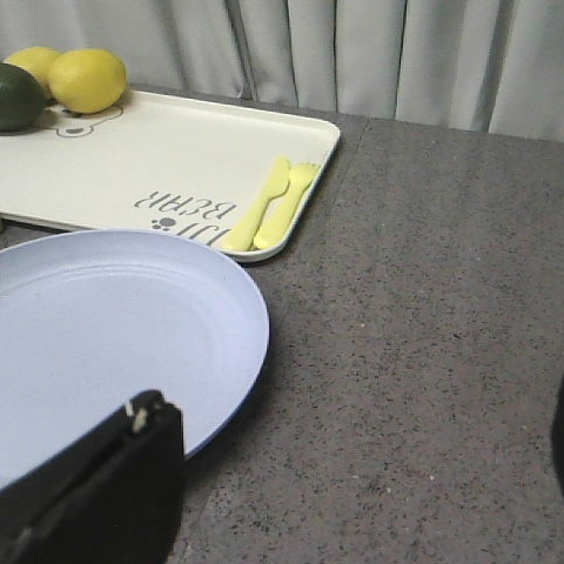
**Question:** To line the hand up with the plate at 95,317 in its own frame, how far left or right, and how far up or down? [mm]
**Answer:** Move 179 mm to the left and 99 mm down.

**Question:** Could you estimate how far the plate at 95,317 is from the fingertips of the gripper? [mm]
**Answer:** Looks like 331 mm.

